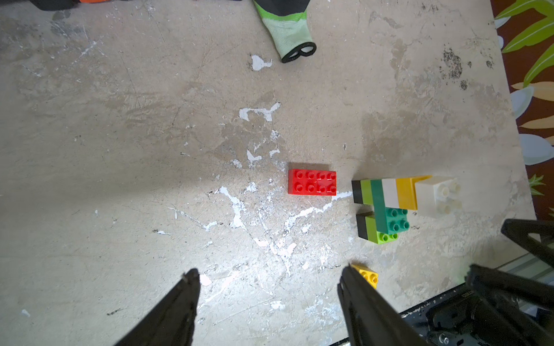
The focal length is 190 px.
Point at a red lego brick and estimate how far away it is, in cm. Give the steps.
Location: (310, 183)
Edges: (288, 181), (336, 183)
Size in the image = √((336 − 288)² + (183 − 181)²) = 48 px
True size ≈ 6.7 cm
Distance = focal length × true size ÷ size in the image = 190 × 6.7 ÷ 48 = 26.5 cm
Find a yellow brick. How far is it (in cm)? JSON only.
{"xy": [404, 183], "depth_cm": 21.0}
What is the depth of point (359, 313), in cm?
8.0
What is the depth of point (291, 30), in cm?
27.2
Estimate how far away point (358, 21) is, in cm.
32.3
